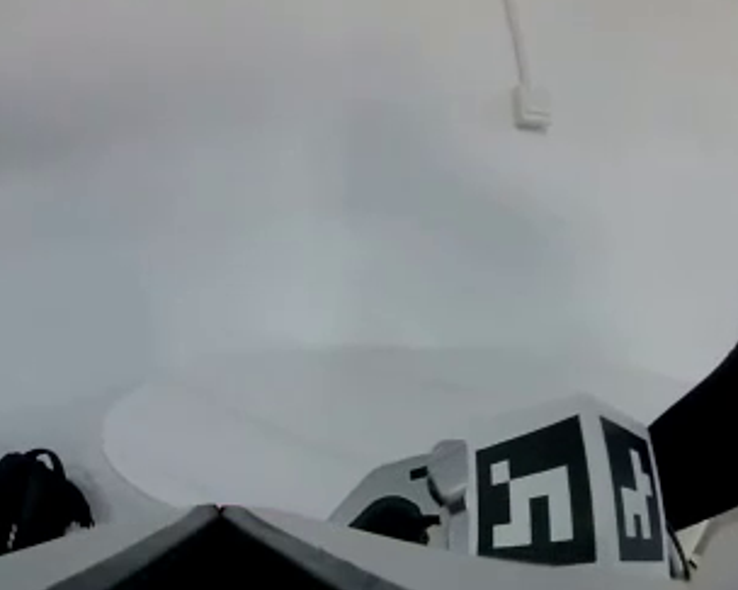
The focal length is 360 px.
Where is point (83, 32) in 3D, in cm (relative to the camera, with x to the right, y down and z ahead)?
(-64.8, -71.6, 64.3)

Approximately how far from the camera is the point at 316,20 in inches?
29.41

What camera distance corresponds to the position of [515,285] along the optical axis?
2.923ft

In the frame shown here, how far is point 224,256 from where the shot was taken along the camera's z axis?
783 mm

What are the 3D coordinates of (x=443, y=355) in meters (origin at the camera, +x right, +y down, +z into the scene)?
(0.174, 0.137, 0.885)

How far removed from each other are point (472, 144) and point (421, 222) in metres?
0.209

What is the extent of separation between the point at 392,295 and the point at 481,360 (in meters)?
0.268

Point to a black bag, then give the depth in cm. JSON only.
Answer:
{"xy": [25, 498], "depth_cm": 54.6}

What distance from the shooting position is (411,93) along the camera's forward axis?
801 mm

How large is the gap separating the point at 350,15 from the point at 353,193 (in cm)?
41.2

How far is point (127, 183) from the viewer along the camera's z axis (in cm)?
72.1

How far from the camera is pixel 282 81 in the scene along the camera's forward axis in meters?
0.754

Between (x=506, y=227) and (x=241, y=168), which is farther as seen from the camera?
(x=506, y=227)

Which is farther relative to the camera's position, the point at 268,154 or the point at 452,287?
the point at 452,287

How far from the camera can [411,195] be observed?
0.830 m

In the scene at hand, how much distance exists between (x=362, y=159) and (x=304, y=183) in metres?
0.136

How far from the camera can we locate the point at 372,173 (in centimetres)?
81.1
